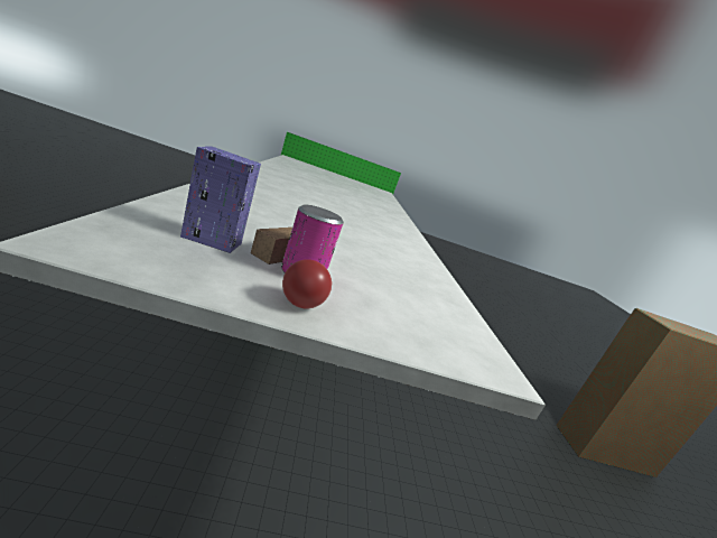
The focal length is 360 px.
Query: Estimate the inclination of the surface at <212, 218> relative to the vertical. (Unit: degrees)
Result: 0
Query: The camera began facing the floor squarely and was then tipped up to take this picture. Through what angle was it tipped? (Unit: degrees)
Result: 71
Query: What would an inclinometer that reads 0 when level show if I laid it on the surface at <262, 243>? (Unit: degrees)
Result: 90
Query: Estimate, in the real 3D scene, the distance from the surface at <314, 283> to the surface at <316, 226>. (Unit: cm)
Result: 11.1
